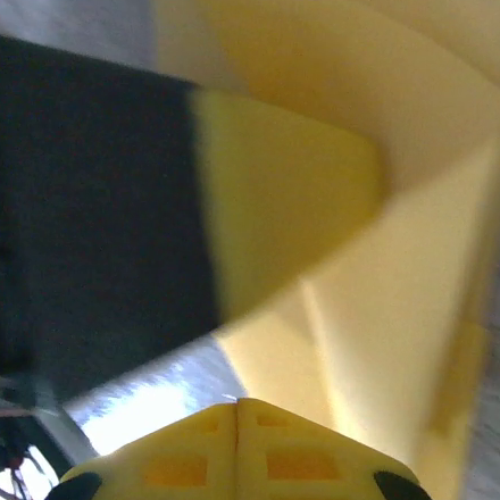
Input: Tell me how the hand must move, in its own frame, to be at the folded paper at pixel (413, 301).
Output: Right: 0.036 metres, up: 0.025 metres and forward: 0.008 metres.
